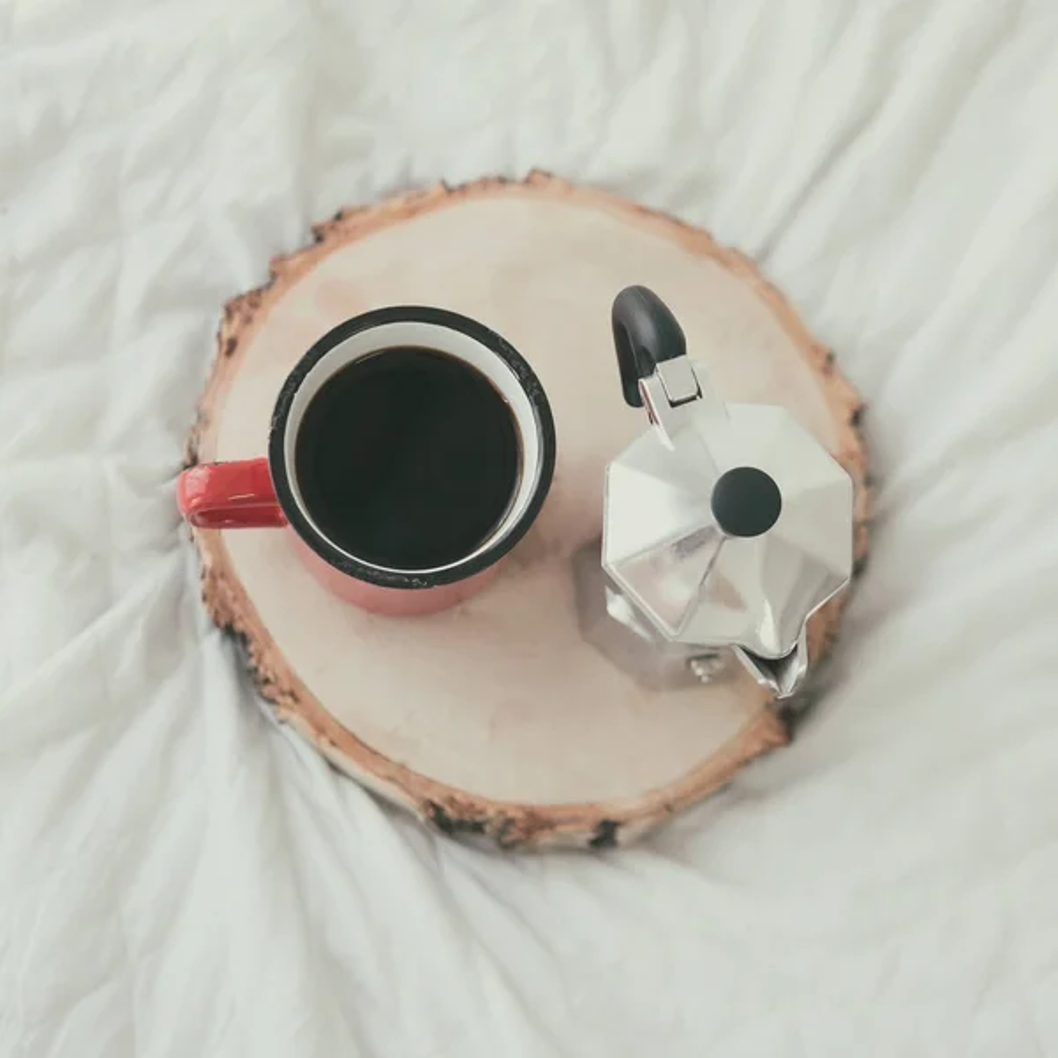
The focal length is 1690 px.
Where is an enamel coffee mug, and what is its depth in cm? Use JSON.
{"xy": [394, 461], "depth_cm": 53.3}
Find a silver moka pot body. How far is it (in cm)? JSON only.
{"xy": [709, 524], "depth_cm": 49.0}
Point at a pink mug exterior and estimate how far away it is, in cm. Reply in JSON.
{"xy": [283, 496], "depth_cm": 49.4}
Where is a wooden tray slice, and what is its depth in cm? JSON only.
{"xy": [510, 644], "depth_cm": 56.8}
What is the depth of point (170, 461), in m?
0.62
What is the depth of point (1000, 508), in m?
0.58
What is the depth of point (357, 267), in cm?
58.6
